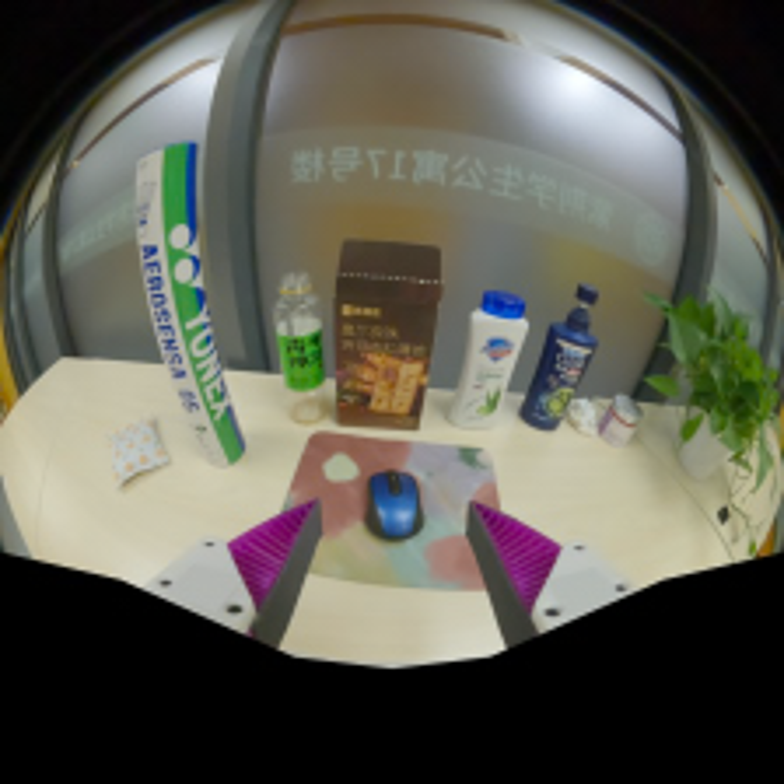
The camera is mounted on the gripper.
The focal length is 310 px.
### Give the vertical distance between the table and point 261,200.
31.2 cm

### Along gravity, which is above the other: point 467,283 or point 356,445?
Point 467,283

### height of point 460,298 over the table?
13.8 cm

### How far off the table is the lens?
31.4 cm

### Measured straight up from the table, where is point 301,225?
25.8 cm

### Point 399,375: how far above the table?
10.1 cm

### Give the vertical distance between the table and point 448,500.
0.0 cm

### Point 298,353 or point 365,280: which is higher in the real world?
Point 365,280

